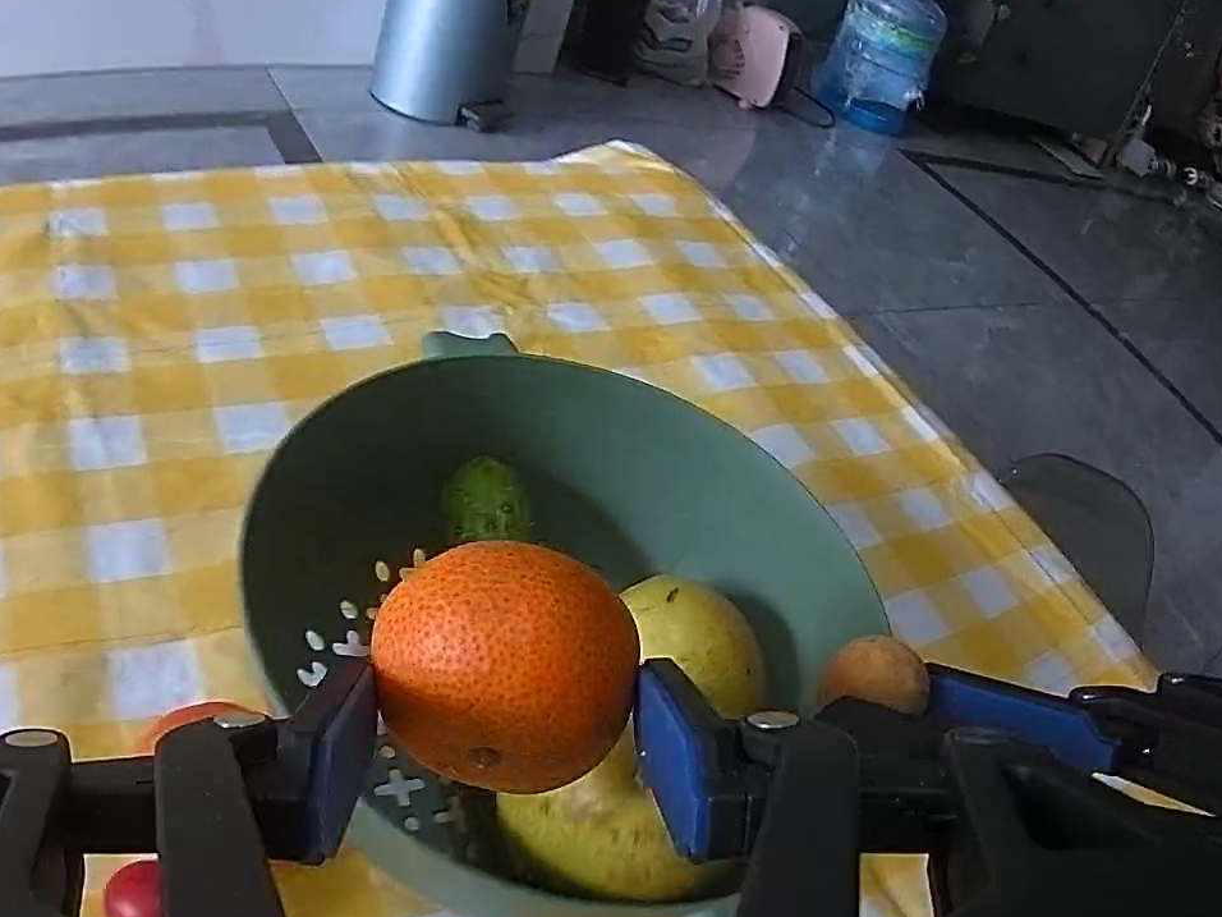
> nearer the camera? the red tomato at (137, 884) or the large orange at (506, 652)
The large orange
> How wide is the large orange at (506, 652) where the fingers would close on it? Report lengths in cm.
4.1 cm
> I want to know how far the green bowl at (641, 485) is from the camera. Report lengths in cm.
34.7 cm
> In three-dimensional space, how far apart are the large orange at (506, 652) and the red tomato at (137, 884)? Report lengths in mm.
151 mm
